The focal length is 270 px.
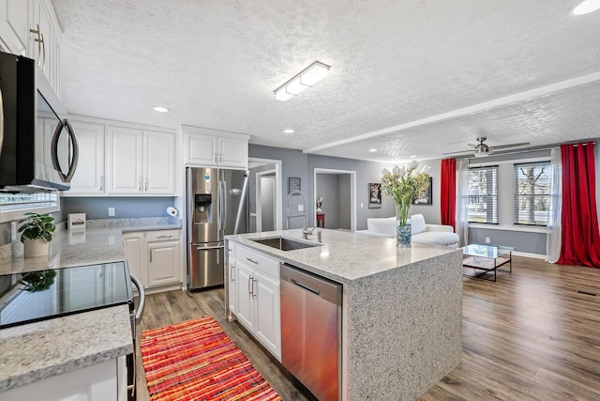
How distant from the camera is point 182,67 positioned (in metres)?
2.14

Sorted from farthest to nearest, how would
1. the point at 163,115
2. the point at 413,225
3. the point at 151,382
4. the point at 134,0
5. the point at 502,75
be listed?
the point at 413,225 > the point at 163,115 > the point at 502,75 > the point at 151,382 > the point at 134,0

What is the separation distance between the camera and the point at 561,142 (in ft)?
16.6

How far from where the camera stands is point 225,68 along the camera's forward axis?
2158 mm

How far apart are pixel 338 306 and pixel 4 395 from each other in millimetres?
1212

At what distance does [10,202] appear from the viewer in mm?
1894

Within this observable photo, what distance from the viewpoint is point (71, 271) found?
1457 millimetres

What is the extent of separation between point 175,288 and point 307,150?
11.4 feet

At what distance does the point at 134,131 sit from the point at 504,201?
727cm

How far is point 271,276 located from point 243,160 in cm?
268

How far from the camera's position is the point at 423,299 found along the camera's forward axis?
174 cm

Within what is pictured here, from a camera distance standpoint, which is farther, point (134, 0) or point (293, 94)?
point (293, 94)

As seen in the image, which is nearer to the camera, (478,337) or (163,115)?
(478,337)

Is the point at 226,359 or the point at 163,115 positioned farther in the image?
the point at 163,115

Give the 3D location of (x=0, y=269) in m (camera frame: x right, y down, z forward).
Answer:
(-1.68, 0.39, 1.50)

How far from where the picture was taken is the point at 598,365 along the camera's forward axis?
205cm

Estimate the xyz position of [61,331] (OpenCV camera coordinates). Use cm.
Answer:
(-73, 40, 82)

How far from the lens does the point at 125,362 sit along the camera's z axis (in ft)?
2.80

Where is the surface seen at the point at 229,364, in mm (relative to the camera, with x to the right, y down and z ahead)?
(-551, 1277, 2082)

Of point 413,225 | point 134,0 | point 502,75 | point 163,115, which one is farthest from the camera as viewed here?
point 413,225

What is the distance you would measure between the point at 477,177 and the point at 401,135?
3.27 meters

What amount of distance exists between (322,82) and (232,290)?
2.18m

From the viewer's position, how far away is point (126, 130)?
3699 millimetres
